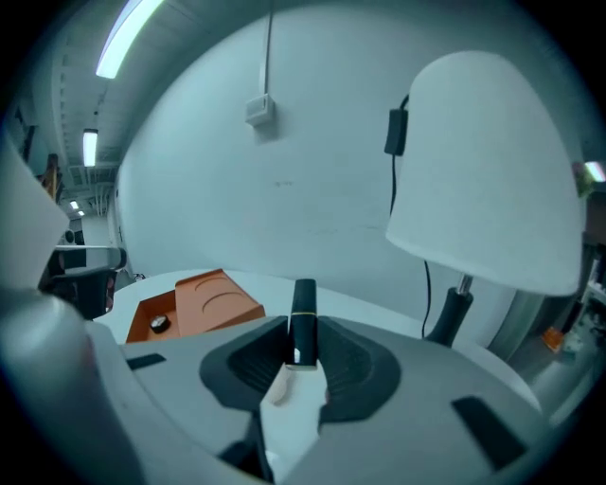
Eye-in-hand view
the spot at pixel (322, 274) range from camera	44.5cm
camera depth of the black lipstick @ (304, 316)	10.8cm
foreground pick, the spot at pixel (225, 258) vs the spot at pixel (275, 240)	The spot at pixel (275, 240)
distance from the black lipstick @ (304, 316) to the spot at pixel (225, 258)	57.6cm
the spot at pixel (201, 302) depth estimate	23.8cm
lens-to-spot at pixel (276, 162) distance	41.3cm
